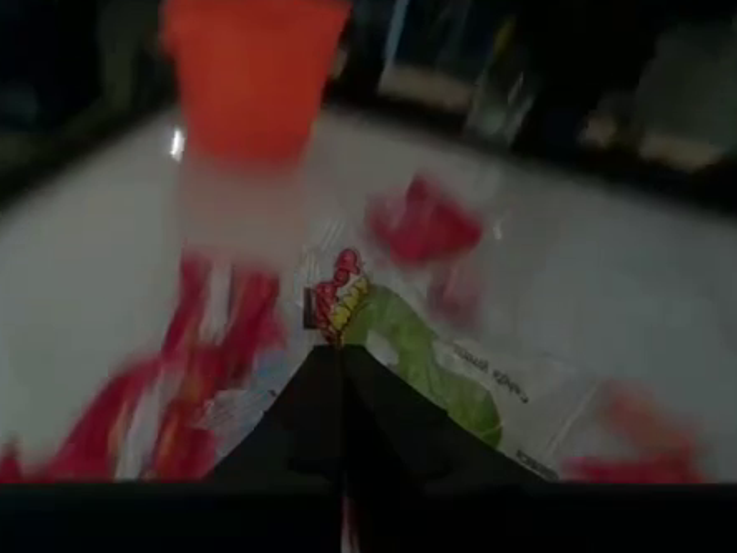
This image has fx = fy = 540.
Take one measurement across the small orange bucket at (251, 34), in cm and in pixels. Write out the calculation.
Actual size ≈ 11.6 cm
Opposite edges: (177, 68), (326, 75)
Size in the image = √((326 - 177)² + (75 - 68)²) = 149 px
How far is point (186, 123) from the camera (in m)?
0.453
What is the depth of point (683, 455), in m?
0.275
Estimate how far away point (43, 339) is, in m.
0.283
